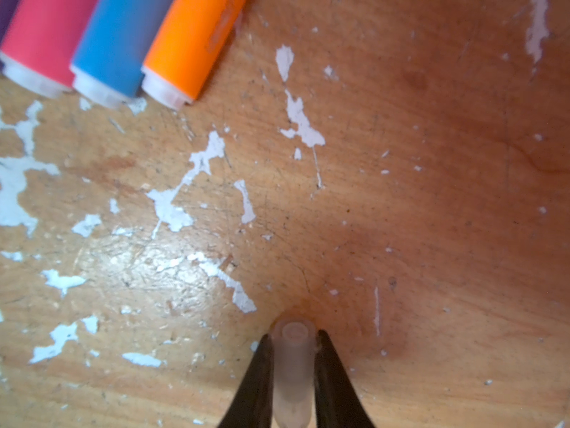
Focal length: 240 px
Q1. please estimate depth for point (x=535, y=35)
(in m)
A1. Approximately 0.079m

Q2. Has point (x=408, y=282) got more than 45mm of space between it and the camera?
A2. Yes

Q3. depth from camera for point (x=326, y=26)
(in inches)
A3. Approximately 3.1in

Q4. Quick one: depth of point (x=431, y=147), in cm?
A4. Approximately 8.6cm

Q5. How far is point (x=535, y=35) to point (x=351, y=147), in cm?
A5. Approximately 7.5cm

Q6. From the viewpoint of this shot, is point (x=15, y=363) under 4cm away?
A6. No

